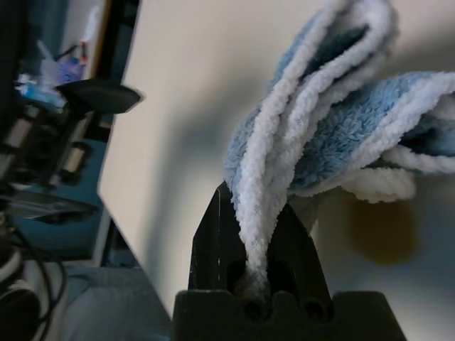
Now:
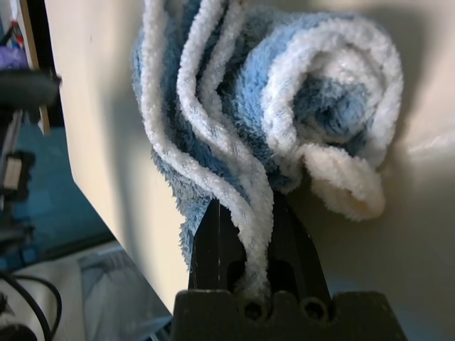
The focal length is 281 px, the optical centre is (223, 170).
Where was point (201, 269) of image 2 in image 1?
on the gripper
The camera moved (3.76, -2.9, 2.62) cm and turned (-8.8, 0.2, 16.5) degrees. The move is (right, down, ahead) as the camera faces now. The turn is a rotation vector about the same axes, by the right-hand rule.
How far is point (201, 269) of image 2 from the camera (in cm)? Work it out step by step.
Match in image 1: it moves with the camera, so can't triangulate
Estimated depth ≈ 7.8 cm
